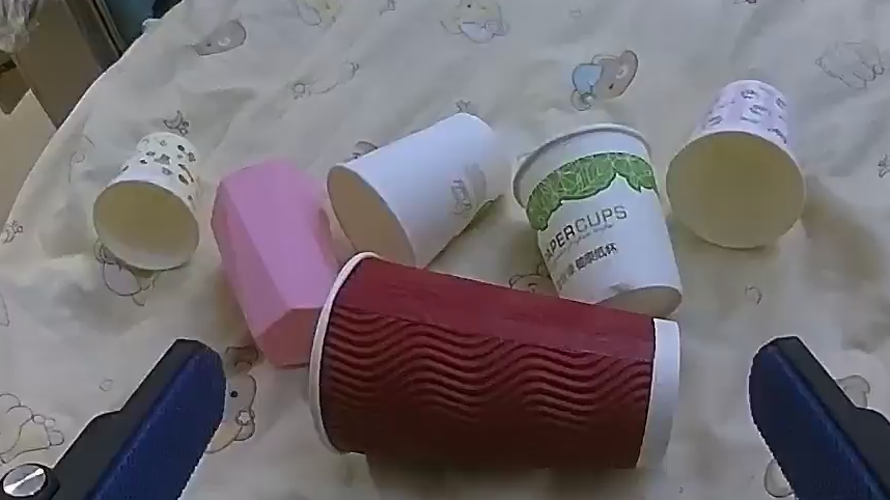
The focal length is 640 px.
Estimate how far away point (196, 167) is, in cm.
39.7
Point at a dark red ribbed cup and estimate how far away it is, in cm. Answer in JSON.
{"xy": [428, 369], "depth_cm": 21.5}
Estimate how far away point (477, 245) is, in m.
0.338
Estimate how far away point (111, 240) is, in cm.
35.3
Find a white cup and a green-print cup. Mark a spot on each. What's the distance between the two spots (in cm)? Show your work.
White cup: pixel (411, 196), depth ≈ 30.4 cm
Green-print cup: pixel (590, 200), depth ≈ 27.9 cm
Gap in the image plane ≈ 8.2 cm
Depth gap = 30.4 - 27.9 = 2.5 cm
Total distance = sqrt(gap in the image plane^2 + depth gap^2) = sqrt(8.2^2 + 2.5^2) = 8.6 cm
